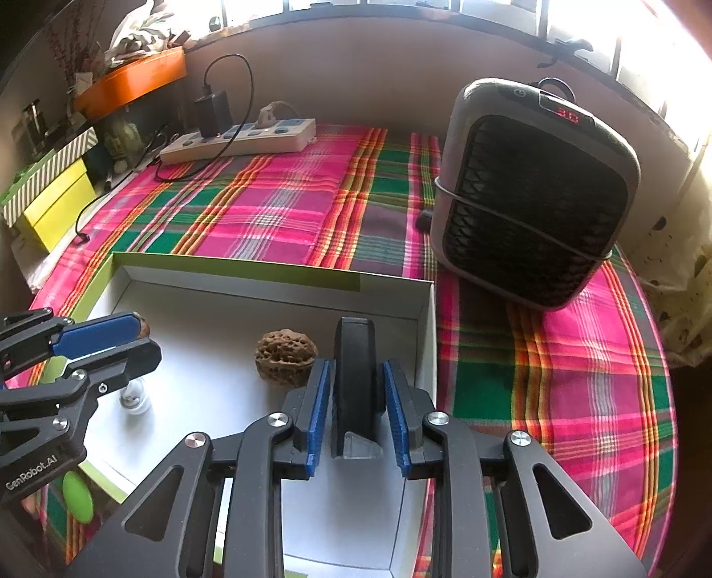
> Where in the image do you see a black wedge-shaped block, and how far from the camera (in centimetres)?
(355, 382), 11 centimeters
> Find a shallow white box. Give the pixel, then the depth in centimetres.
(267, 284), 16 centimeters
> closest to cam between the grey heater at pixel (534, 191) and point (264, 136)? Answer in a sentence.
Comparing the grey heater at pixel (534, 191) and point (264, 136), the smaller distance from the camera belongs to the grey heater at pixel (534, 191).
